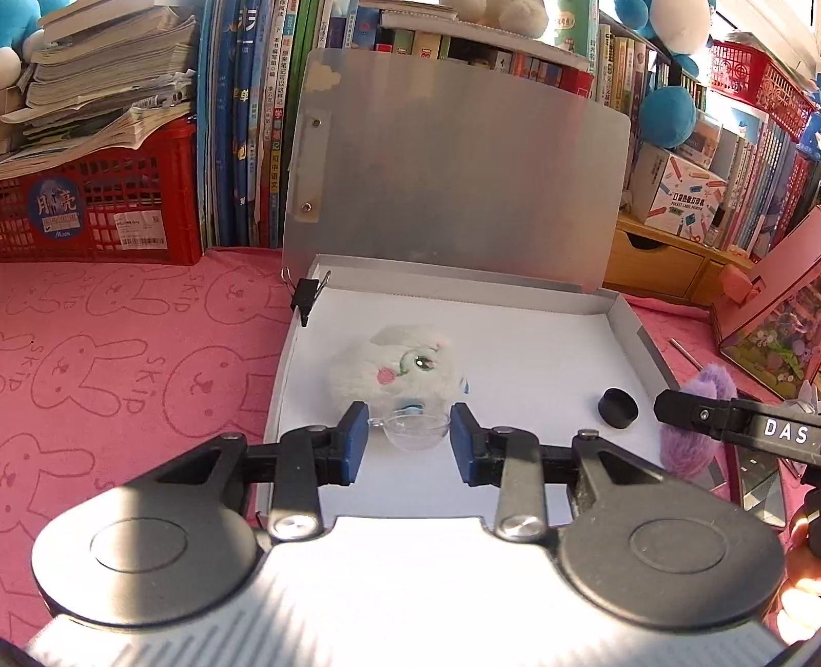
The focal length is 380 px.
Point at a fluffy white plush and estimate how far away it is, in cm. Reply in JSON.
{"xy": [406, 367], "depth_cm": 22.2}
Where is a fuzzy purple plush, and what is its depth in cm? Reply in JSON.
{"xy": [688, 452], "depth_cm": 16.0}
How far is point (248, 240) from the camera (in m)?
0.356
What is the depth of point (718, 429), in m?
0.129
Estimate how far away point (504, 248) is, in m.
0.360
